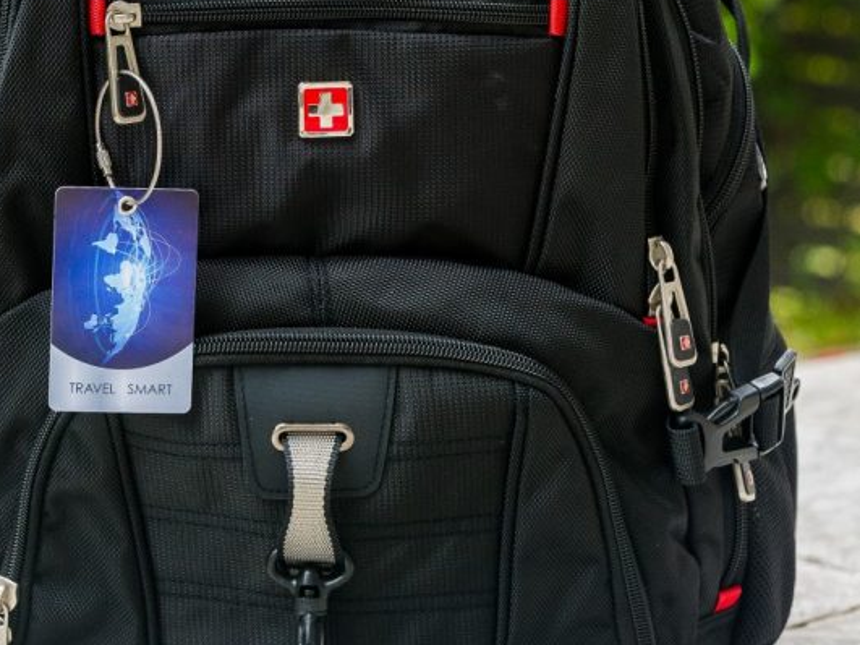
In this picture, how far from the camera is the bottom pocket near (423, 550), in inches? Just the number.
43.9
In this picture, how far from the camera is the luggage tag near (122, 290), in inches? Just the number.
43.8
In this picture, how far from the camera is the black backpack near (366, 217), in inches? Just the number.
44.0
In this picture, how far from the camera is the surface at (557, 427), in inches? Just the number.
43.7
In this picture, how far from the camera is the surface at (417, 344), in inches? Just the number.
43.3
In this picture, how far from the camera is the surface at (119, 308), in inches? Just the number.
43.6
